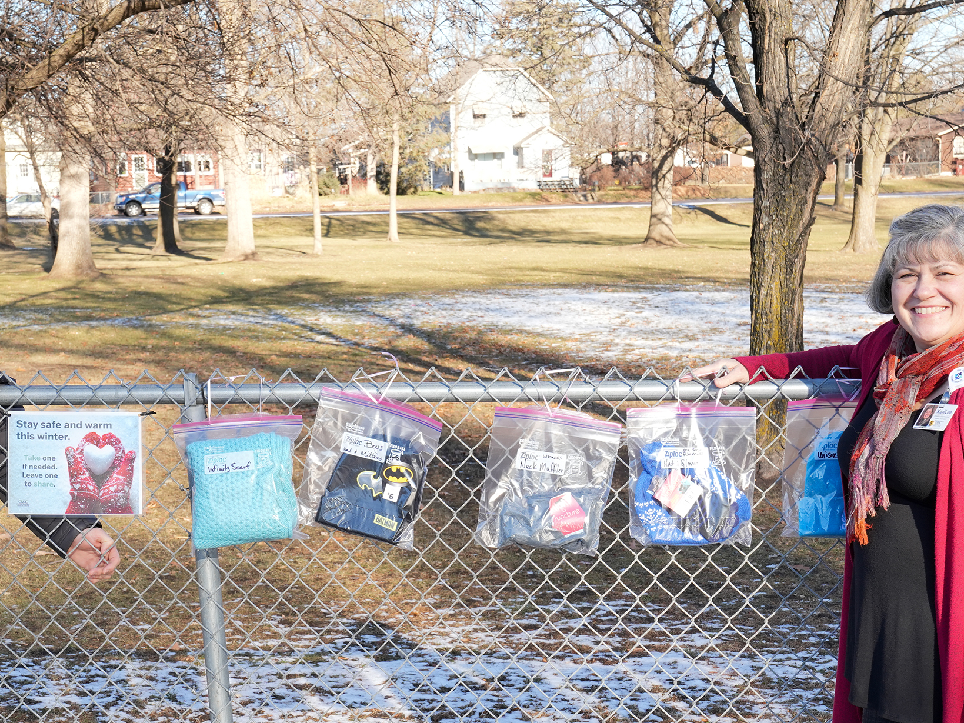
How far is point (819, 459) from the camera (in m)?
2.834
